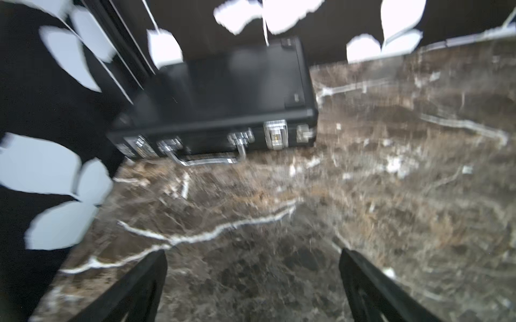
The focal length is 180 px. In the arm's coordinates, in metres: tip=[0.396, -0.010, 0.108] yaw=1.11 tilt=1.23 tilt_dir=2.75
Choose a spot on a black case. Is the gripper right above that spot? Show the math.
Black case: pixel (223, 91)
Going straight down, the gripper lands at: (272, 289)
Offset right in the picture ≈ -0.048 m
Offset up in the picture ≈ 0.216 m
Picture right, in the arm's axes = (cos(yaw), sin(yaw)) = (cos(1.11), sin(1.11)) = (0.445, 0.896)
Picture up, in the arm's axes = (-sin(yaw), cos(yaw)) = (-0.896, 0.445)
Move = offset right × picture right + offset up × picture up = -0.048 × (0.445, 0.896) + 0.216 × (-0.896, 0.445) = (-0.215, 0.053) m
Target = tip + move = (0.396, -0.010) + (-0.215, 0.053) = (0.181, 0.043) m
Length of the move = √((-0.215)² + 0.053²) = 0.221 m
Lined up (within 0.02 m)? 0.221 ≥ 0.02, so no
